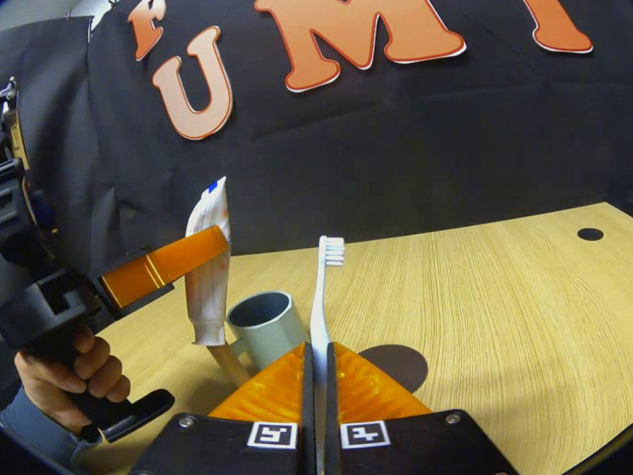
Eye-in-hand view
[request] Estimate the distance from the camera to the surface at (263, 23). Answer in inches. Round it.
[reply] around 17 inches
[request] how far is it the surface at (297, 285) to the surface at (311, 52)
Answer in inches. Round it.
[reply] around 21 inches
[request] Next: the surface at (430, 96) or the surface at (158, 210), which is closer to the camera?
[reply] the surface at (430, 96)
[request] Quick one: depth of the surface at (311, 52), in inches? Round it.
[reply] around 18 inches
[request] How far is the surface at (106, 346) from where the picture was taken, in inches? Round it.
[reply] around 6 inches
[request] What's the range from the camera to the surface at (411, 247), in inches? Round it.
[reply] around 22 inches
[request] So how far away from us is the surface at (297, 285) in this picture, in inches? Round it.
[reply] around 22 inches
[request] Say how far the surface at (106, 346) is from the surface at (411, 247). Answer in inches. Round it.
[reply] around 21 inches
